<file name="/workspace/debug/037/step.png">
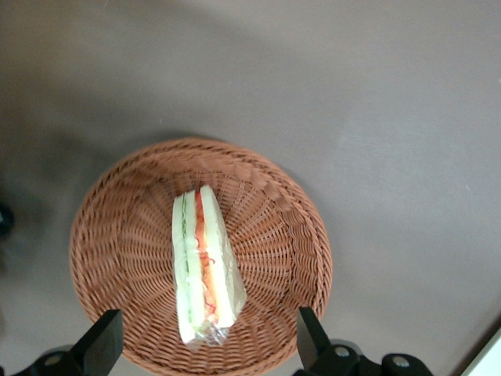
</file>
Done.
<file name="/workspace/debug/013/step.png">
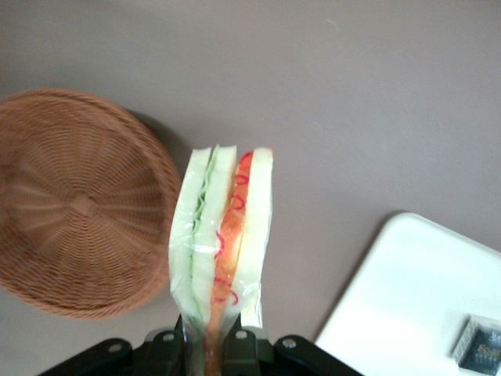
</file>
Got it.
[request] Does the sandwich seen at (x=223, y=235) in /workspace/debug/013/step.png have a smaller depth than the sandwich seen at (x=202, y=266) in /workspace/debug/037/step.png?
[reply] Yes.
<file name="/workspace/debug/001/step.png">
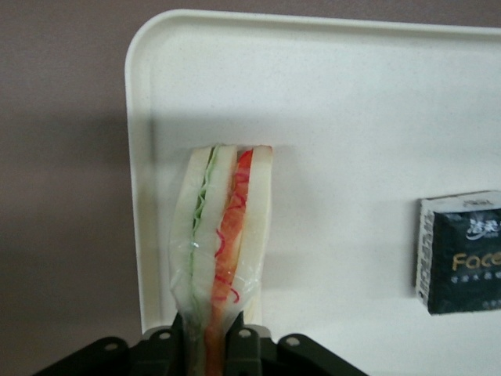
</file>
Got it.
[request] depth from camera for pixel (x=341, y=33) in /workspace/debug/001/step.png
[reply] 176 millimetres.
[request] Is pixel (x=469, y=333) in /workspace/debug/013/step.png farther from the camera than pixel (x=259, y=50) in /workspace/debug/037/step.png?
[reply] Yes.
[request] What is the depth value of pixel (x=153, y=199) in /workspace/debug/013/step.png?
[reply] 399 millimetres.
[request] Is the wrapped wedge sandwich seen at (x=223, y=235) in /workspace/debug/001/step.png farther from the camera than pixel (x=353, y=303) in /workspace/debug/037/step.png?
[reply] No.
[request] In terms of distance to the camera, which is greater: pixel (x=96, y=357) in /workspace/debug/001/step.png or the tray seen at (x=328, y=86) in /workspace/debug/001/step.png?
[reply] The tray seen at (x=328, y=86) in /workspace/debug/001/step.png.
